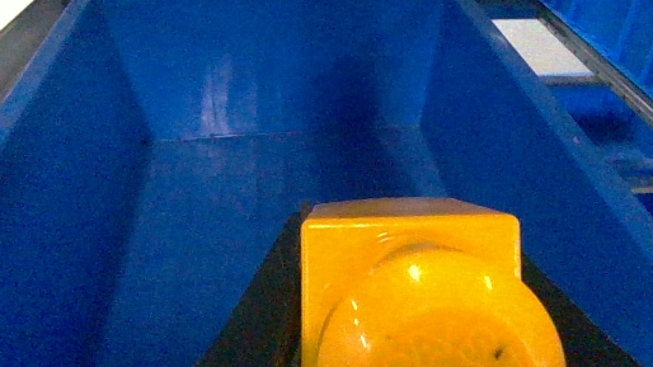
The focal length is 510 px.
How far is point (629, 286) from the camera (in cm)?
25.2
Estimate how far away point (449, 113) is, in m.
0.498
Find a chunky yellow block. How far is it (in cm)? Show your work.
Position in the image: (421, 315)
Opposite edges: (302, 304), (541, 304)
Size in the image = 541 - 302 = 239 px
Physical size ≈ 3.1 cm
Depth = focal length · physical size / size in the image = 510 · 3.1 / 239 = 6.6 cm
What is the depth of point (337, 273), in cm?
7.0
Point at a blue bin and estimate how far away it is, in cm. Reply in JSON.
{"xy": [144, 86], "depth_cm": 52.3}
